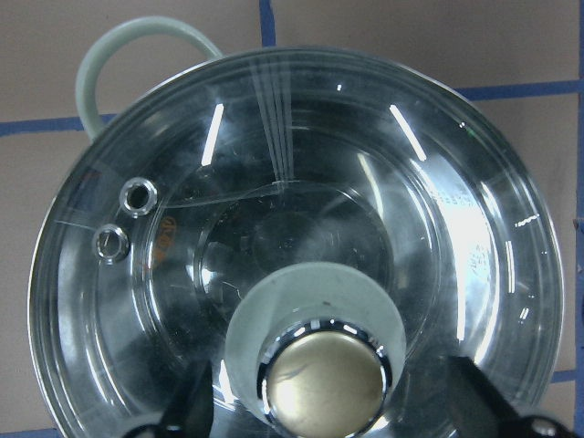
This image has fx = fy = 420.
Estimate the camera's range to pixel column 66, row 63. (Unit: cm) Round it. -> 30
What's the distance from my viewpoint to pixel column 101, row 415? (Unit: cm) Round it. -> 20
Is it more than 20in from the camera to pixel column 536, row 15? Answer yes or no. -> No
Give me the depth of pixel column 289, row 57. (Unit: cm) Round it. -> 18
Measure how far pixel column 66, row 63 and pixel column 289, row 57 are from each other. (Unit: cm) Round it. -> 20
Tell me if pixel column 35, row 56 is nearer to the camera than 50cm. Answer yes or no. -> Yes
